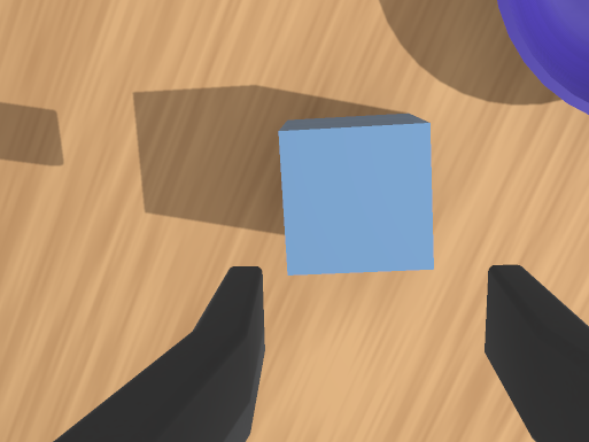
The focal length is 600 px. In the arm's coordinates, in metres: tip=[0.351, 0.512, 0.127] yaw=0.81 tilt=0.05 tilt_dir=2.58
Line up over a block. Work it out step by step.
Block: at (357, 194)
Where the gripper would land: (357, 232)
Offset right in the picture ≈ 0.000 m
Offset up in the picture ≈ 0.010 m
Picture right, in the arm's axes = (cos(yaw), sin(yaw)) = (cos(0.81), sin(0.81)) = (0.689, 0.724)
Picture up, in the arm's axes = (-sin(yaw), cos(yaw)) = (-0.724, 0.689)
Move = offset right * picture right + offset up * picture up = 0.000 * (0.689, 0.724) + 0.010 * (-0.724, 0.689) = (-0.007, 0.007) m
New position = tip + move = (0.351, 0.512) + (-0.007, 0.007) = (0.344, 0.519) m
Length of the move = sqrt((-0.007)^2 + 0.007^2) = 0.010 m
Already lined up (within 0.02 m)? 0.010 < 0.02, so yes
